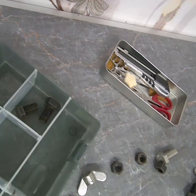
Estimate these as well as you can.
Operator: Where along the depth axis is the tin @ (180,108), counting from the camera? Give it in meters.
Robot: About 0.388 meters.
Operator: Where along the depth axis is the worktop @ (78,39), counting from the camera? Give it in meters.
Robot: About 0.361 meters.
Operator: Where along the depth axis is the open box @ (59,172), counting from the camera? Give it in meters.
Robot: About 0.288 meters.
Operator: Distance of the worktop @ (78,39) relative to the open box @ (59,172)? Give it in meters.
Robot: About 0.250 meters.
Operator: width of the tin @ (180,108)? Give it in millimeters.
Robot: About 99 millimeters.
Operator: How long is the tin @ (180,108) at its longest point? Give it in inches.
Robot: About 8.0 inches.
